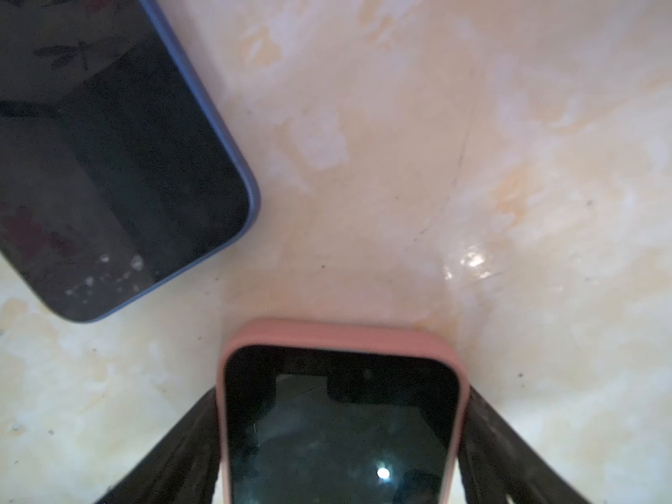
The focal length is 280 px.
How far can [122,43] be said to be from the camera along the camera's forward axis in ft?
0.203

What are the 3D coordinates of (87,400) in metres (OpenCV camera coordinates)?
(-0.085, 0.048, 0.099)

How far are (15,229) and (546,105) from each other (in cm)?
14.2

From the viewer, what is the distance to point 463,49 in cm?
6.7

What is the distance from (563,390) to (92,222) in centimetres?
14.8

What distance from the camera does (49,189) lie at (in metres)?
0.072

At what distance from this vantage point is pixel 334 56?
2.69 inches

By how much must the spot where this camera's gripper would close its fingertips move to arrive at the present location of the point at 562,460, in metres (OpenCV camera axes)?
(0.078, 0.021, 0.004)

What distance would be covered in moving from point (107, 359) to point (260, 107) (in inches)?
3.56

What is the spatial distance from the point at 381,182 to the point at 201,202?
47mm

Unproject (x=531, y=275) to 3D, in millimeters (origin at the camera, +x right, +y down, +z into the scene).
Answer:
(58, 6, 82)

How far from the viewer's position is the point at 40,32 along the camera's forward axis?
6.2cm

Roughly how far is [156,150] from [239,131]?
20 millimetres

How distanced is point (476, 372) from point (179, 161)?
104 millimetres

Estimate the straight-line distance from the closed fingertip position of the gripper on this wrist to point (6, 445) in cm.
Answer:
12.3

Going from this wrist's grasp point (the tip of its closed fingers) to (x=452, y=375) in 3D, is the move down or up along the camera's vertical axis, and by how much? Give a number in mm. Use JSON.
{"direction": "up", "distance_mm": 17}

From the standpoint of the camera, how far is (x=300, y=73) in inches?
2.74

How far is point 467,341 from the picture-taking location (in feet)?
0.291

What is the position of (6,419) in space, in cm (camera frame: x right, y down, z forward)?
(-11.6, 5.5, 10.2)

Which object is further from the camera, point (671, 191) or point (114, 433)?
point (114, 433)

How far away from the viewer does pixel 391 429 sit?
0.267ft

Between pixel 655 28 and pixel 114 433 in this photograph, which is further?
pixel 114 433

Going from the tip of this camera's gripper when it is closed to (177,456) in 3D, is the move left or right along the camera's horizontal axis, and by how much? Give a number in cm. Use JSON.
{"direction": "left", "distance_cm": 3.7}

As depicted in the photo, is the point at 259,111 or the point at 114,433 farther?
the point at 114,433

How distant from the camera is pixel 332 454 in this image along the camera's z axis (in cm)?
8.4
